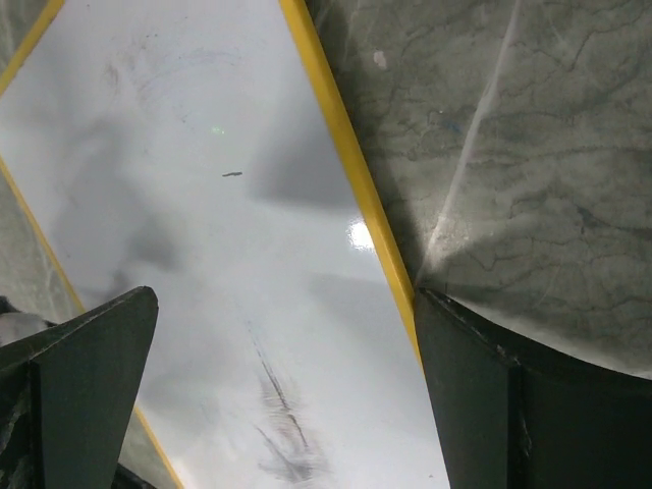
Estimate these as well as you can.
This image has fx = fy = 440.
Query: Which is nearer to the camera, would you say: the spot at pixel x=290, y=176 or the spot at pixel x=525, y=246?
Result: The spot at pixel x=525, y=246
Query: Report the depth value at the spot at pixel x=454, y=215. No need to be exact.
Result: Roughly 14 cm
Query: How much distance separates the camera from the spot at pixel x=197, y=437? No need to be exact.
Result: Roughly 30 cm
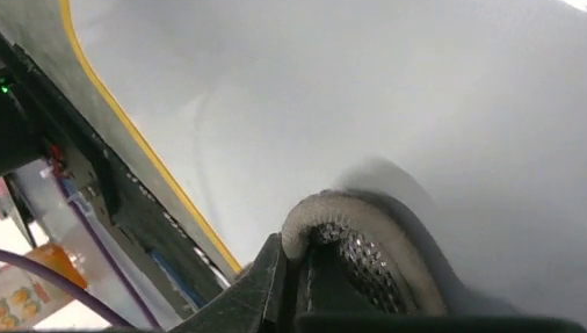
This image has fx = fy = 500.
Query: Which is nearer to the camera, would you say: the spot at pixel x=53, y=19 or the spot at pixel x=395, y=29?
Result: The spot at pixel x=395, y=29
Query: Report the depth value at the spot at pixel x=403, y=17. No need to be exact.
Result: Roughly 9 cm
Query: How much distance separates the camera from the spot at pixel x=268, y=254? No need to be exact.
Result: Roughly 12 cm
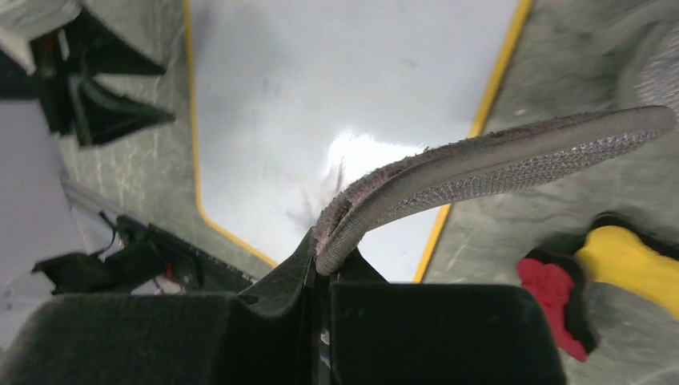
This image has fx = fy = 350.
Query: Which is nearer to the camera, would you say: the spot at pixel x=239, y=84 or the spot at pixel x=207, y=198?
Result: The spot at pixel x=239, y=84
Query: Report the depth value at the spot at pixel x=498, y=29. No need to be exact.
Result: Roughly 20 cm
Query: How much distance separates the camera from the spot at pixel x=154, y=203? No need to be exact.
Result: Roughly 50 cm
